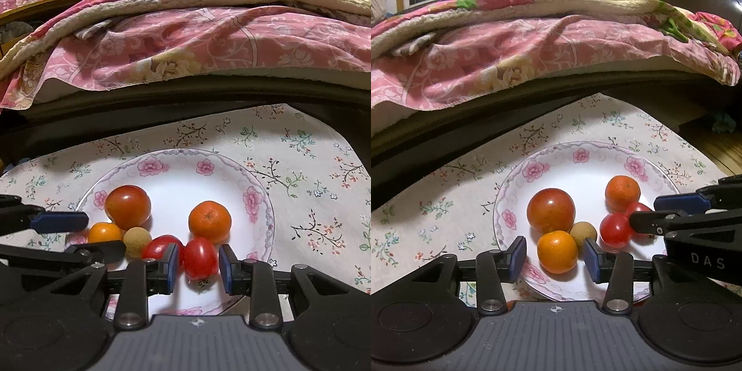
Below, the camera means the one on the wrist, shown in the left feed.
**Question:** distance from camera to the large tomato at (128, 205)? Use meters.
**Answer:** About 0.199 m

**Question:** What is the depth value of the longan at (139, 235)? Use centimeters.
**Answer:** About 18.8 cm

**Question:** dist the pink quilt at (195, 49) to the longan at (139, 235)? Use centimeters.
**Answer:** About 21.3 cm

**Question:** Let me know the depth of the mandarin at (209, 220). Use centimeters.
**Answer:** About 18.2 cm

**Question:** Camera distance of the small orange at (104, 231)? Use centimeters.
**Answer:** About 18.5 cm

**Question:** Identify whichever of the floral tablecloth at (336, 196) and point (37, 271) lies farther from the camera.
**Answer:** The floral tablecloth at (336, 196)

